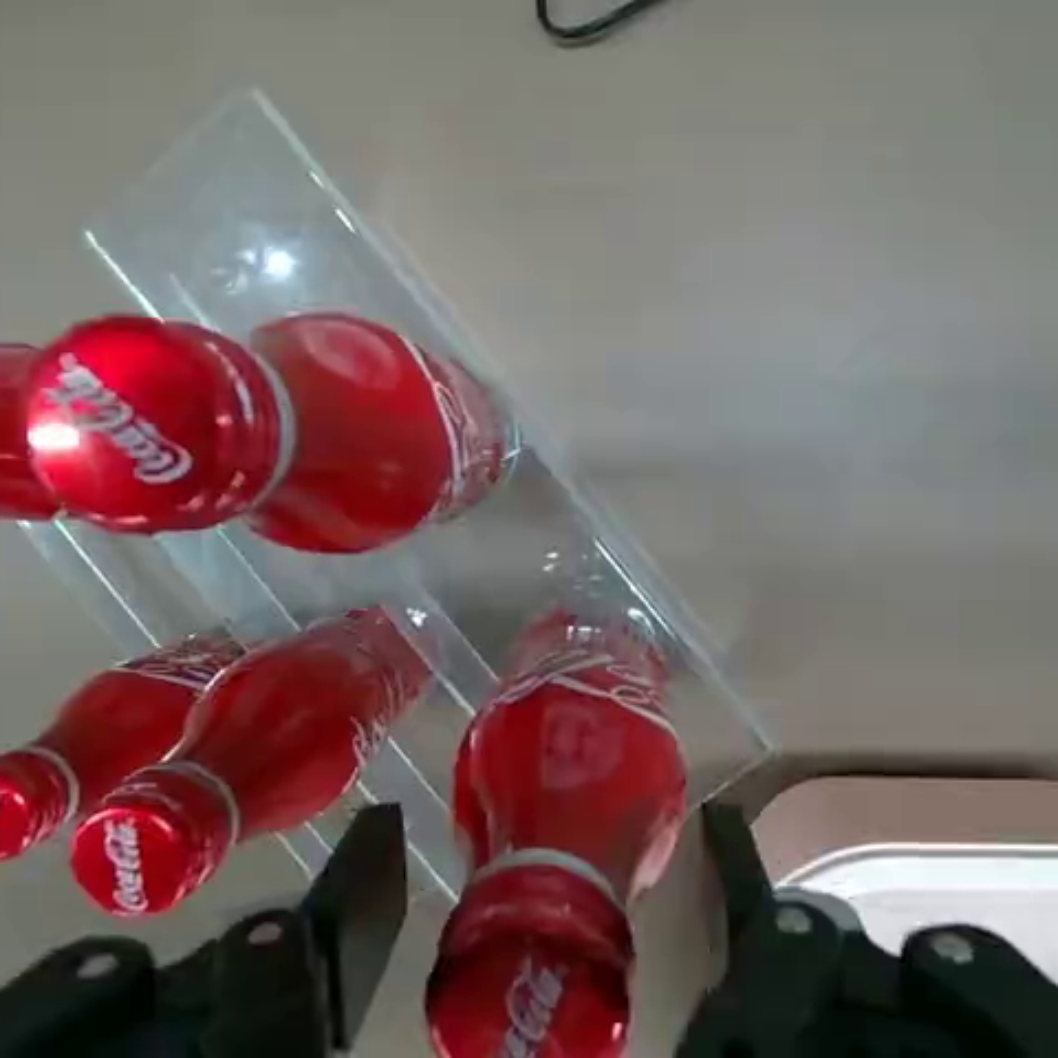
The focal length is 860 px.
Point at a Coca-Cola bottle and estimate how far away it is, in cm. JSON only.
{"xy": [552, 825], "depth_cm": 14.1}
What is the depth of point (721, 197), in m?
0.42
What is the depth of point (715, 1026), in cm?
7.9
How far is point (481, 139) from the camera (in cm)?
41.9
